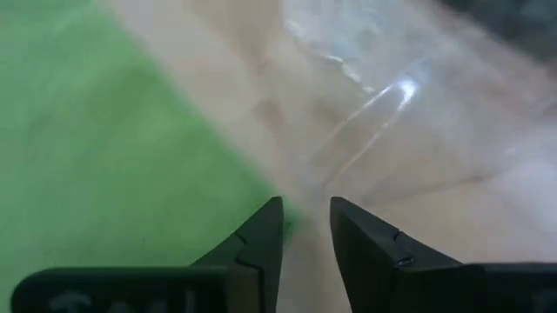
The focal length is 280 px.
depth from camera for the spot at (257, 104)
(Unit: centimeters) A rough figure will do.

15

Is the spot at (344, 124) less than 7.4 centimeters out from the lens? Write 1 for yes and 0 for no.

0

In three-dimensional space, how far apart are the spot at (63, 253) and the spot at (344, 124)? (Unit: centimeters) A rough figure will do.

14

